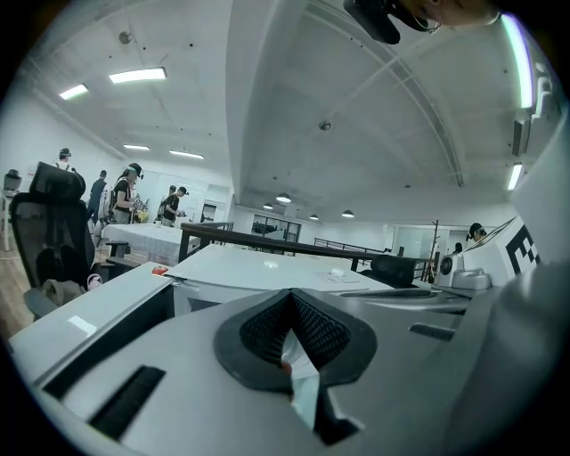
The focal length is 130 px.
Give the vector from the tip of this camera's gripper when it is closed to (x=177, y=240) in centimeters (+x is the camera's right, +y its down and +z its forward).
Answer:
(-117.3, 11.0, 109.9)

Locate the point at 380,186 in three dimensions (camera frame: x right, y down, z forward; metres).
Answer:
(3.589, -1.491, 4.381)

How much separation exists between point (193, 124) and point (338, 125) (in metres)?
3.896

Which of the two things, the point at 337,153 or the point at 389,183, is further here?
the point at 389,183

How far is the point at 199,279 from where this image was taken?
151mm

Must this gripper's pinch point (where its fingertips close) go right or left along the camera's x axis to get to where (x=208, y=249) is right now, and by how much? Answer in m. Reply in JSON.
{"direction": "left", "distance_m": 0.212}

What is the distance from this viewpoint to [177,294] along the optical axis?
0.450 ft

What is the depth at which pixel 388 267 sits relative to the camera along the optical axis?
2.454ft

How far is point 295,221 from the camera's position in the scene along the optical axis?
7.309 meters

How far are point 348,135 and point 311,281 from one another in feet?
11.653

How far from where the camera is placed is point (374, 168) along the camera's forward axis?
3.547 metres

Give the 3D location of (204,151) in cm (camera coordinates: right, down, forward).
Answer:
(-308.4, -279.5, 423.5)

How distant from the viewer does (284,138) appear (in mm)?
3203

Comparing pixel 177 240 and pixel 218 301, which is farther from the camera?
pixel 177 240

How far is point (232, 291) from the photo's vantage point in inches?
6.34

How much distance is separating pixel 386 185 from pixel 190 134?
7.040 meters

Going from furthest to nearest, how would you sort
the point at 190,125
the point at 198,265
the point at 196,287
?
the point at 190,125 > the point at 198,265 > the point at 196,287

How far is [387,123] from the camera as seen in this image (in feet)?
6.287

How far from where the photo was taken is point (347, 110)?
1.972 meters

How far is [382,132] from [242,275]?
3.619 m

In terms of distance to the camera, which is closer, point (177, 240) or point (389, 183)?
point (177, 240)

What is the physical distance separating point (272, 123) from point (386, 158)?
3.136 metres

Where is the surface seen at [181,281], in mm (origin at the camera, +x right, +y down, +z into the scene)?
(-136, 73, 141)

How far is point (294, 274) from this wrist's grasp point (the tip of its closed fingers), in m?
0.168

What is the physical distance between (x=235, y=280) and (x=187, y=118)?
4.691 m

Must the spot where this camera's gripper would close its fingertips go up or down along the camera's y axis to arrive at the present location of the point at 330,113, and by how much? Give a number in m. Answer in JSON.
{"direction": "up", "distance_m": 2.304}

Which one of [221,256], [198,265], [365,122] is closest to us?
[198,265]
